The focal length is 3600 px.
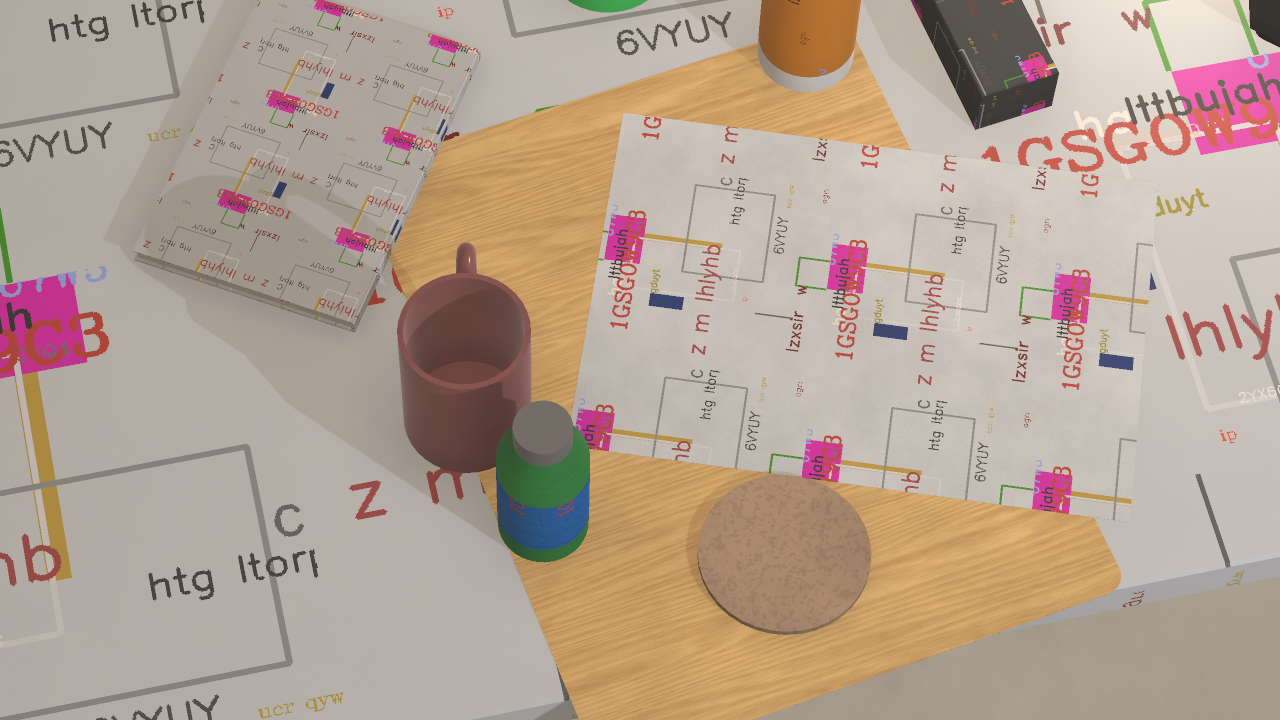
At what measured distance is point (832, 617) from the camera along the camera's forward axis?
72.54 inches

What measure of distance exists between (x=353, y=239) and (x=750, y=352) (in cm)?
22.2

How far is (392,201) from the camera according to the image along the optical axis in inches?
76.77

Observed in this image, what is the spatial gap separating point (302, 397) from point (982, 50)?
419 mm

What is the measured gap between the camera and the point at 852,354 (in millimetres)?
1922

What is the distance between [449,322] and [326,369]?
8.2 centimetres

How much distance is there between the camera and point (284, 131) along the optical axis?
197.0 centimetres

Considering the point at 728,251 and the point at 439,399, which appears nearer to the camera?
the point at 439,399

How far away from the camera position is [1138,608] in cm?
254.6

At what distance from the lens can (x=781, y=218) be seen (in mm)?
1962

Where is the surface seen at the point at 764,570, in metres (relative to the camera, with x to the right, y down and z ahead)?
(0.064, 0.108, 1.855)

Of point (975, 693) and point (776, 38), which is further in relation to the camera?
point (975, 693)

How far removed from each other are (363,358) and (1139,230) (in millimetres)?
428

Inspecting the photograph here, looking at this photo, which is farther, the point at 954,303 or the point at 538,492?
the point at 954,303

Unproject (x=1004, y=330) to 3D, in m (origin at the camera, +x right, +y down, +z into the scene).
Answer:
(0.195, -0.016, 1.931)

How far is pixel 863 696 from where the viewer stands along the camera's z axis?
2509 millimetres

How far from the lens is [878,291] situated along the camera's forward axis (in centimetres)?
194.1

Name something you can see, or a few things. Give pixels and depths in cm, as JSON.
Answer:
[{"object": "book", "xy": [308, 158], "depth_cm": 196.2}, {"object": "bottle", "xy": [543, 483], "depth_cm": 179.0}]
